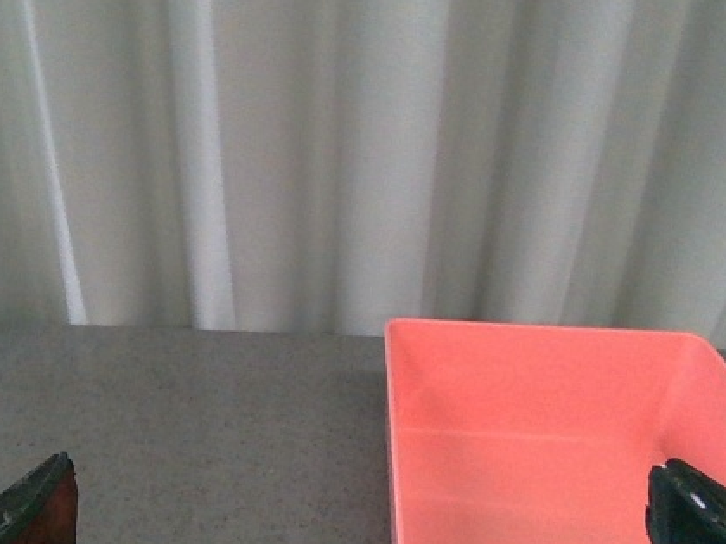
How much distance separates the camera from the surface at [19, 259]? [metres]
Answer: 0.737m
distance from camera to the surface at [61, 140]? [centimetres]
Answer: 63.2cm
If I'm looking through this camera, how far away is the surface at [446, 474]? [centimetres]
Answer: 53.7cm
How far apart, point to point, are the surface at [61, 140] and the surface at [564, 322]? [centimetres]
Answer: 52.7cm
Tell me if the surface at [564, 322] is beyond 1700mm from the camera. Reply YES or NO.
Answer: NO
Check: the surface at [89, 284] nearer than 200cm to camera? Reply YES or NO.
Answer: YES
